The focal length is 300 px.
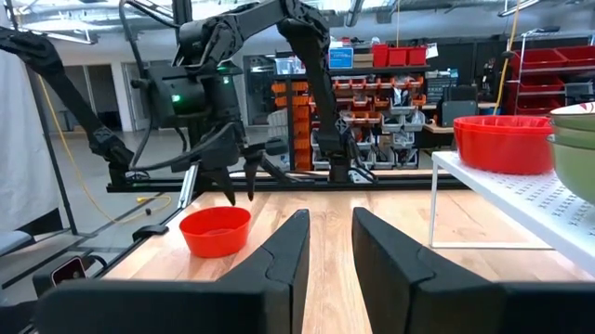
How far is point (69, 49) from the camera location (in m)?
4.145

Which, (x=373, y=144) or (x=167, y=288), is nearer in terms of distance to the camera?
(x=167, y=288)

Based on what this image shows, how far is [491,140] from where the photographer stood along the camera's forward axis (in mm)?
324

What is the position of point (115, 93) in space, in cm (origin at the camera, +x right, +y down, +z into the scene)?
(-262.9, -108.3, 429.8)

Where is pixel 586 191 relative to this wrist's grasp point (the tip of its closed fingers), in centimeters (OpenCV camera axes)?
(18.8, -0.2, 9.6)

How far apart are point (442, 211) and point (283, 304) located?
2.083 ft

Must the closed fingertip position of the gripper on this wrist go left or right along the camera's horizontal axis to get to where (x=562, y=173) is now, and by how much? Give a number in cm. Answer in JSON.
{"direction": "right", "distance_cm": 18.2}

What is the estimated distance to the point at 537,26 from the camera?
12.068 feet

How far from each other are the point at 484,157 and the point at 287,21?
415 mm

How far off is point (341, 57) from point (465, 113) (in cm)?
95.4

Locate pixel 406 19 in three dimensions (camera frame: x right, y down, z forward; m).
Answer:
(1.420, -1.942, 3.903)

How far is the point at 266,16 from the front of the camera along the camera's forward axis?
50.6 centimetres

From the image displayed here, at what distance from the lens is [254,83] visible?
3.974 metres

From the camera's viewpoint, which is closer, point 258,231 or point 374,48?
point 258,231

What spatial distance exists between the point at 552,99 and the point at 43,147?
13.315 feet

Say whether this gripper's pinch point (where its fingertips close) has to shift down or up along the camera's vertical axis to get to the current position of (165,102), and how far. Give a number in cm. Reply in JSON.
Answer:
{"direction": "up", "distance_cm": 10.0}

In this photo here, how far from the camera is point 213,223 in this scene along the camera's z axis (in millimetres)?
548

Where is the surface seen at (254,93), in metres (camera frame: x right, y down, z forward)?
(-0.581, -0.995, 3.985)

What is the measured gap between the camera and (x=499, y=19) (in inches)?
146.34

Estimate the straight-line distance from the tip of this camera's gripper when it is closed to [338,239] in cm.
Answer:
42.6

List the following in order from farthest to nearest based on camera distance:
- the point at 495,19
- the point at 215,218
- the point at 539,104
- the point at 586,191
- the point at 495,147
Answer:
the point at 495,19
the point at 539,104
the point at 215,218
the point at 495,147
the point at 586,191

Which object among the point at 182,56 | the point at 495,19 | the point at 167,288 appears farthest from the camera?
the point at 495,19

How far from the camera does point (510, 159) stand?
31.7 cm

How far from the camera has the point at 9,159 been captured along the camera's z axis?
1.853m

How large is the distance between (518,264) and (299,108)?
226.2 centimetres

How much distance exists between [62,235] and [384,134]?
2516 mm

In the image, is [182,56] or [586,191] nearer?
[586,191]
